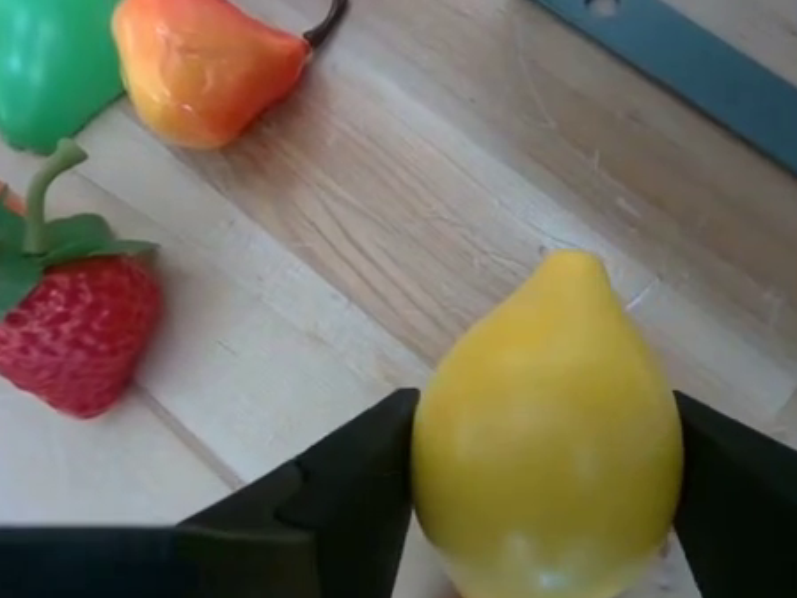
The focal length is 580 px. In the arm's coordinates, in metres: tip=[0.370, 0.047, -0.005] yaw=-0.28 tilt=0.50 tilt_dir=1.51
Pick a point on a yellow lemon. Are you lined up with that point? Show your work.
Yellow lemon: at (545, 439)
Spot straight below the gripper: (539, 411)
Error right in the picture: about 0.002 m
Error up in the picture: about -0.003 m
Picture right, in the arm's axes = (cos(yaw), sin(yaw)) = (cos(-0.28), sin(-0.28)) = (0.961, -0.276)
Picture up, in the arm's axes = (-sin(yaw), cos(yaw)) = (0.276, 0.961)
Move = error right * picture right + error up * picture up = 0.002 * (0.961, -0.276) + (-0.003) * (0.276, 0.961) = (0.001, -0.003) m
New position = tip + move = (0.370, 0.047) + (0.001, -0.003) = (0.371, 0.044) m
Distance to move = sqrt(0.001^2 + (-0.003)^2) = 0.003 m
Lined up (within 0.02 m)? 0.003 < 0.02, so yes
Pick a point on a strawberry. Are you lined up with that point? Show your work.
Strawberry: at (59, 330)
Spot straight below the gripper: (539, 411)
Error right in the picture: about -0.085 m
Error up in the picture: about 0.015 m
Picture right, in the arm's axes = (cos(yaw), sin(yaw)) = (cos(-0.28), sin(-0.28)) = (0.961, -0.276)
Picture up, in the arm's axes = (-sin(yaw), cos(yaw)) = (0.276, 0.961)
Move = error right * picture right + error up * picture up = -0.085 * (0.961, -0.276) + 0.015 * (0.276, 0.961) = (-0.078, 0.038) m
New position = tip + move = (0.370, 0.047) + (-0.078, 0.038) = (0.292, 0.085) m
Distance to move = sqrt((-0.078)^2 + 0.038^2) = 0.087 m
Lined up (within 0.02 m)? 0.087 >= 0.02, so no
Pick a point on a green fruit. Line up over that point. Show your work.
Green fruit: at (31, 55)
Spot straight below the gripper: (539, 411)
Error right in the picture: about -0.107 m
Error up in the picture: about 0.075 m
Picture right, in the arm's axes = (cos(yaw), sin(yaw)) = (cos(-0.28), sin(-0.28)) = (0.961, -0.276)
Picture up, in the arm's axes = (-sin(yaw), cos(yaw)) = (0.276, 0.961)
Move = error right * picture right + error up * picture up = -0.107 * (0.961, -0.276) + 0.075 * (0.276, 0.961) = (-0.082, 0.102) m
New position = tip + move = (0.370, 0.047) + (-0.082, 0.102) = (0.288, 0.149) m
Distance to move = sqrt((-0.082)^2 + 0.102^2) = 0.131 m
Lined up before moving (within 0.02 m)? 0.131 >= 0.02, so no
